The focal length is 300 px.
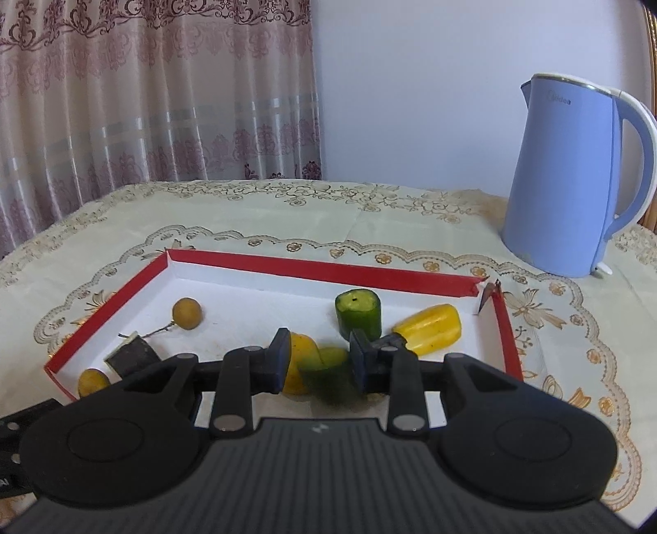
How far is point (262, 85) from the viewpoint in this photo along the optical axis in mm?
1056

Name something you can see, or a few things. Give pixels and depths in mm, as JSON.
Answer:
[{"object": "red tray", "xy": [394, 278], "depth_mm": 248}, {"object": "green avocado", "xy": [329, 376], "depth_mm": 162}, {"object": "blue kettle", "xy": [575, 176], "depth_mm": 237}]

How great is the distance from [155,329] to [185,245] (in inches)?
6.72

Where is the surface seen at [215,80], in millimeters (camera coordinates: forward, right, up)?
(881, -356, 618)

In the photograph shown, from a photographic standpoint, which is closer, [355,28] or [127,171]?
[127,171]

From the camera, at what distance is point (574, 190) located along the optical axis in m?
0.24

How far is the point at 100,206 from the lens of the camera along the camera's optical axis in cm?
57.6

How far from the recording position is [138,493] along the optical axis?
33 mm

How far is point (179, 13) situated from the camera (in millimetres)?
678

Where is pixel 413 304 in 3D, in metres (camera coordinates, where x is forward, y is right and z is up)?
(0.246, 0.079, -0.038)

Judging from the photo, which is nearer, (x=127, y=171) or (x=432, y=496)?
(x=432, y=496)

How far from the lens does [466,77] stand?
0.82 meters

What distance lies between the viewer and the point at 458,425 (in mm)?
52

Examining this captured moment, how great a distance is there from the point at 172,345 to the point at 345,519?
0.23 metres

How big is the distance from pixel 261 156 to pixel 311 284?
1038 millimetres

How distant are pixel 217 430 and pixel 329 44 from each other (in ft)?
4.40

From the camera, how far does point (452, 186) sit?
3.401ft

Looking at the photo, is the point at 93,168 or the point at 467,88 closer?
the point at 93,168
